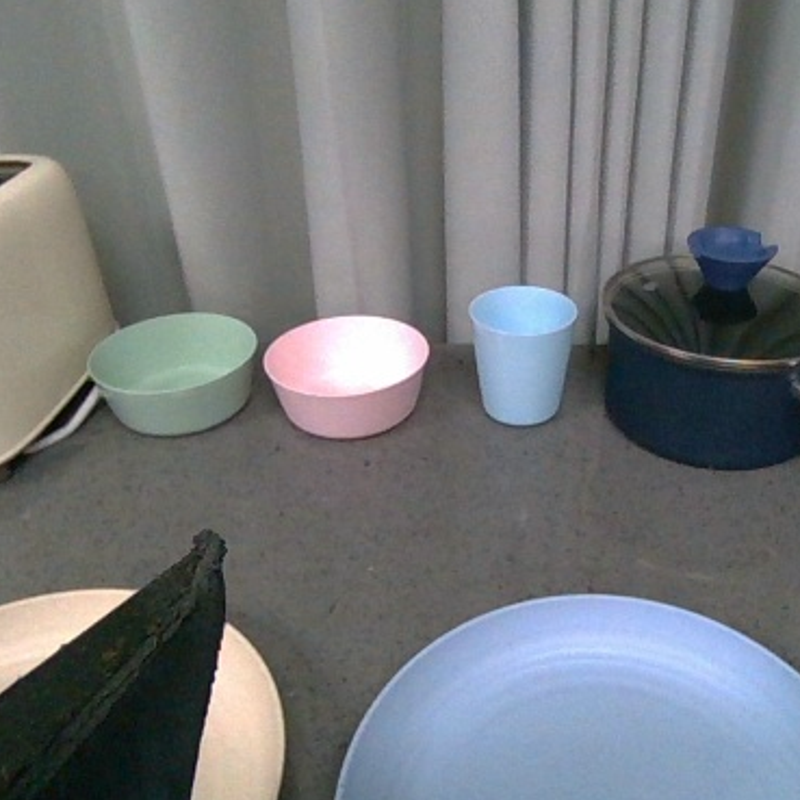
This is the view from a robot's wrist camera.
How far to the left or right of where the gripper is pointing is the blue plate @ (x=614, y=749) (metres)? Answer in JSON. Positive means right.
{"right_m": 0.041}
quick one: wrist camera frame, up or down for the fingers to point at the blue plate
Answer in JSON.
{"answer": "down"}
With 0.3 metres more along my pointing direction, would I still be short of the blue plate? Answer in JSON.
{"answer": false}
